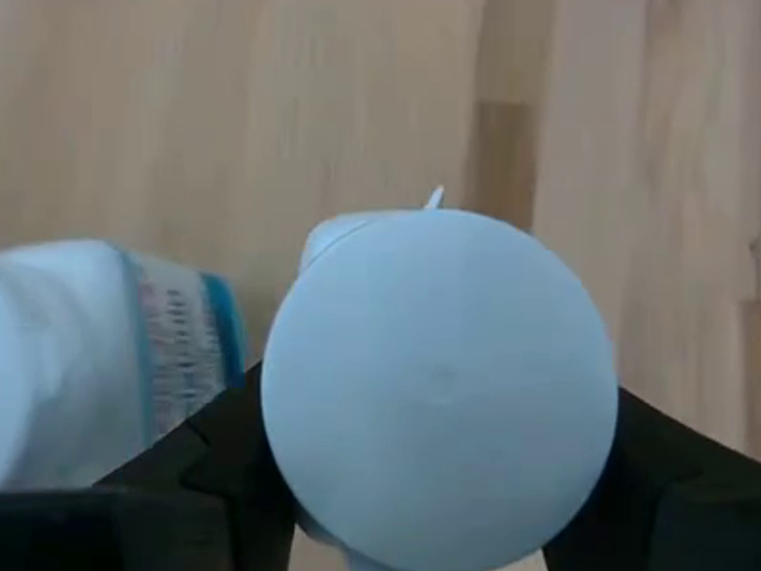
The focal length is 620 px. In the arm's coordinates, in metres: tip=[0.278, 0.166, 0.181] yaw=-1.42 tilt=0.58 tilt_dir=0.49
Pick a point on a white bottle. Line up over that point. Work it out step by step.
White bottle: pixel (436, 382)
Where the gripper would land: (399, 372)
Offset right in the image: about 0.010 m
Offset up in the image: about -0.002 m
Image right, in the arm's axes = (cos(yaw), sin(yaw)) = (cos(-1.42), sin(-1.42)) = (0.150, -0.989)
Image up, in the arm's axes = (-sin(yaw), cos(yaw)) = (0.989, 0.150)
Move = offset right * image right + offset up * image up = 0.010 * (0.150, -0.989) + (-0.002) * (0.989, 0.150) = (0.000, -0.010) m
Goal = tip + move = (0.278, 0.166) + (0.000, -0.010) = (0.278, 0.156) m
Length of the move = sqrt(0.000^2 + (-0.010)^2) = 0.010 m
Lined up before moving (within 0.02 m)? 0.010 < 0.02, so yes
